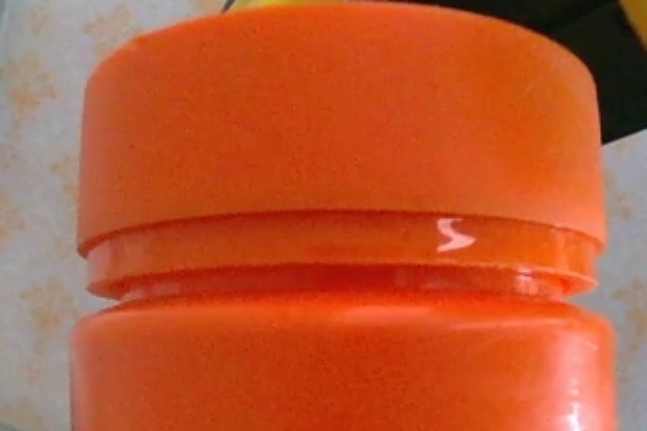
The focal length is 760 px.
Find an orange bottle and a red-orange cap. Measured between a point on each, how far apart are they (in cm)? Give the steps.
Orange bottle: pixel (346, 397), depth ≈ 5.1 cm
Red-orange cap: pixel (329, 107), depth ≈ 5.2 cm
Offset across the image ≈ 2.0 cm
Depth offset = 5.2 - 5.1 = 0.1 cm
Straight-line distance = √(offset across the image² + depth offset²) = √(2.0² + 0.1²) = 2.0 cm
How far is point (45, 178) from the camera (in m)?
0.680
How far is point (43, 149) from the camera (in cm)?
67.6
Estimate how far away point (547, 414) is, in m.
0.055
